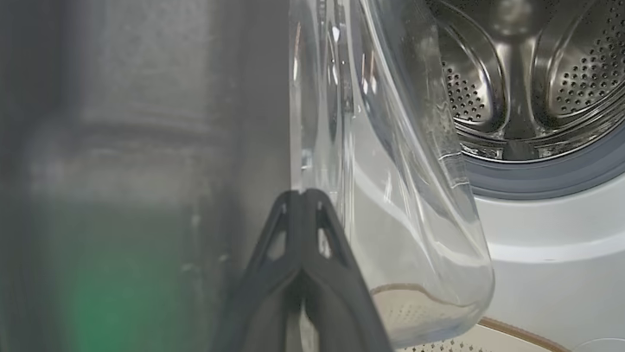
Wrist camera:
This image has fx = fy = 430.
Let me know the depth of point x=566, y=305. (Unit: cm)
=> 52.5
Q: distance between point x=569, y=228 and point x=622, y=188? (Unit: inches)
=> 2.9
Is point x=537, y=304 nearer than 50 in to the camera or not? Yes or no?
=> Yes.
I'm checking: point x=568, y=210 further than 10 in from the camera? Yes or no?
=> Yes.
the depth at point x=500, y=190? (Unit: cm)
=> 50.1
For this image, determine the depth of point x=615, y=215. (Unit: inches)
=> 18.2
